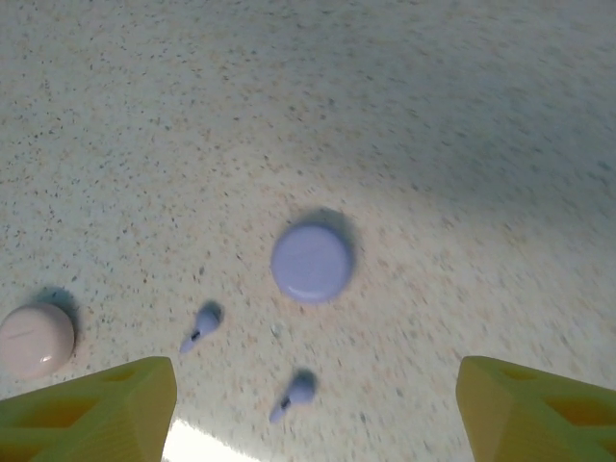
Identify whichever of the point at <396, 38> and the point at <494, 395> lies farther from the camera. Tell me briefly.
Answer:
The point at <396, 38> is further away.
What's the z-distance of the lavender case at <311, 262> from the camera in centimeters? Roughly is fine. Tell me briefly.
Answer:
I'd estimate 22 cm.
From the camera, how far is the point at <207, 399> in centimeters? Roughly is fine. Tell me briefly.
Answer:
The depth is 24 cm.
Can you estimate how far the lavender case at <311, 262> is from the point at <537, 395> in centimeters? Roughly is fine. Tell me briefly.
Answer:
Approximately 16 cm.
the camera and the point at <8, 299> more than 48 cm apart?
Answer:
no
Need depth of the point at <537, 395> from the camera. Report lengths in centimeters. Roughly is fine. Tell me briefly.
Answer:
The depth is 7 cm.
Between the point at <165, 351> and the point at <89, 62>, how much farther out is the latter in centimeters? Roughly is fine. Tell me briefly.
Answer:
The point at <89, 62> is farther by 4 cm.
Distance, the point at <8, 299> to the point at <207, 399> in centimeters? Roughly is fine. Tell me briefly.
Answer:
Straight line: 17 cm.
